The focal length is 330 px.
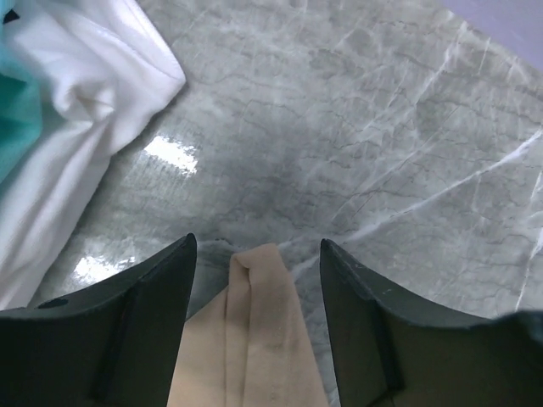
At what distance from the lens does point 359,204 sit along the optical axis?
6.77 inches

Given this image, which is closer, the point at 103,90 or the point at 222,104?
the point at 103,90

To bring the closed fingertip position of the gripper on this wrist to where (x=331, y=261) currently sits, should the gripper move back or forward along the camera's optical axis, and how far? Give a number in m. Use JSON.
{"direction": "back", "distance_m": 0.028}

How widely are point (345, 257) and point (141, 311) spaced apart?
0.07 m

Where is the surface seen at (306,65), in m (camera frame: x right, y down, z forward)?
(0.018, -0.068, 0.160)

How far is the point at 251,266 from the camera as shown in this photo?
168 millimetres

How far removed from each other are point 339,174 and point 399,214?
4.0cm

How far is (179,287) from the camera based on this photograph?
12.3 centimetres

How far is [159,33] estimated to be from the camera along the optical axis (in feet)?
0.49

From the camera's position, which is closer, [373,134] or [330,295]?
[330,295]

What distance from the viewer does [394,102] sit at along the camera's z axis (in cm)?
16.8

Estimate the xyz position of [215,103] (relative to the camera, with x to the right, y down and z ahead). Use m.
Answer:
(-0.026, -0.048, 0.157)

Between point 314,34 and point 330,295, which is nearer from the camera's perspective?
point 330,295

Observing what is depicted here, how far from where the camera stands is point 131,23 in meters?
0.14

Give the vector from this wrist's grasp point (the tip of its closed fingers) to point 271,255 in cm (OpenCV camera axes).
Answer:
(0.7, 0.8, 1.9)

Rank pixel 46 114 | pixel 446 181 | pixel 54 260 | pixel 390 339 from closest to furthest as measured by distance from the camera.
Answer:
pixel 390 339 < pixel 46 114 < pixel 54 260 < pixel 446 181

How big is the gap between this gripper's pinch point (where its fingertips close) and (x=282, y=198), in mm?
29

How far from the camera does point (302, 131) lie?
164mm

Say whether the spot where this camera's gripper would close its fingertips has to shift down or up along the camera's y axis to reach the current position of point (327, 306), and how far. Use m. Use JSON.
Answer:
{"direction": "down", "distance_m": 0.021}

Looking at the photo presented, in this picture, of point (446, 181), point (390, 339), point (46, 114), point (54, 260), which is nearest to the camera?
point (390, 339)

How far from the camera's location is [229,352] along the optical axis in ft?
0.56

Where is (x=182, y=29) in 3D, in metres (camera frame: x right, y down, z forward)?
(-0.040, -0.081, 0.151)

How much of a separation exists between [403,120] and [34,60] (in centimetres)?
15.7

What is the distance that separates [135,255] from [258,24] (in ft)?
0.41

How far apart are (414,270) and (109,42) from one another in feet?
0.59

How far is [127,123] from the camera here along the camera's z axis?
0.444 feet
